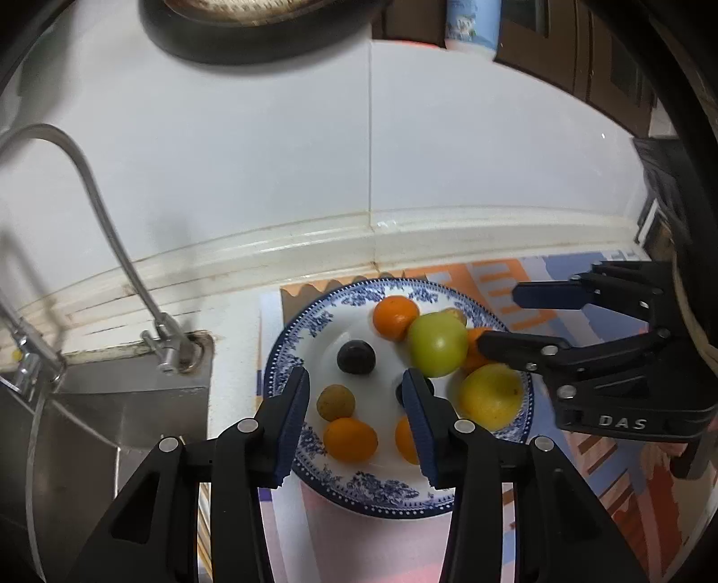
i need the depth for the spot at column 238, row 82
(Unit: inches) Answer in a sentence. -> In camera coordinates, the spot at column 238, row 82 has a depth of 6.3in.
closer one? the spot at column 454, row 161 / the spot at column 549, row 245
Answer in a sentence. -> Weighing the spot at column 454, row 161 against the spot at column 549, row 245 for camera distance, the nearer is the spot at column 454, row 161.
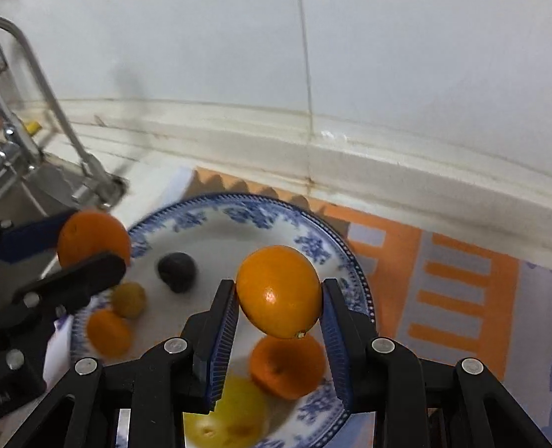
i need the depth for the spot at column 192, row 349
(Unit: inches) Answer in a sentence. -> In camera coordinates, the spot at column 192, row 349 has a depth of 3.1in.
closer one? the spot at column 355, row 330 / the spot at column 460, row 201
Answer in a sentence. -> Weighing the spot at column 355, row 330 against the spot at column 460, row 201 for camera distance, the nearer is the spot at column 355, row 330.
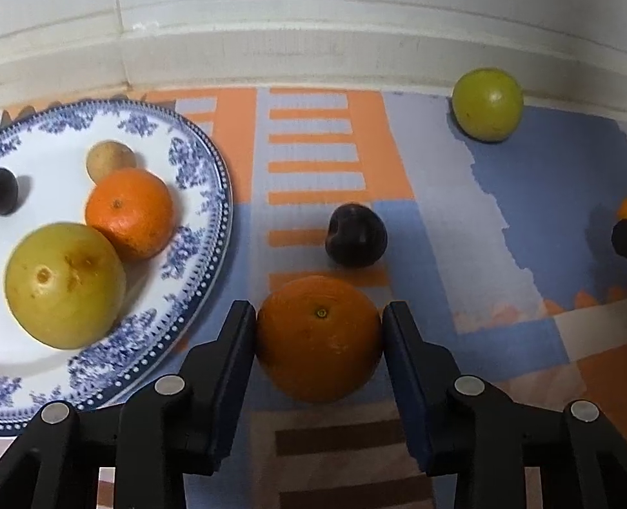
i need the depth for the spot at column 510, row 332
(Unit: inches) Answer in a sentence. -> In camera coordinates, the spot at column 510, row 332 has a depth of 6.3in.
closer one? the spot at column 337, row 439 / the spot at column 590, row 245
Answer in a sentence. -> Weighing the spot at column 337, row 439 against the spot at column 590, row 245 for camera distance, the nearer is the spot at column 337, row 439.
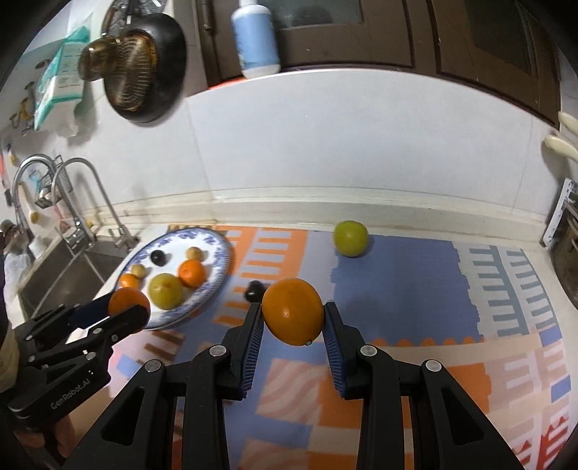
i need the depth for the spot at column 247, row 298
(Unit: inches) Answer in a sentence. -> In camera coordinates, the spot at column 247, row 298 has a depth of 9.9in.
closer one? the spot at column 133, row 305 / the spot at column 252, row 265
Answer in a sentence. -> Weighing the spot at column 133, row 305 against the spot at column 252, row 265 for camera distance, the nearer is the spot at column 133, row 305.
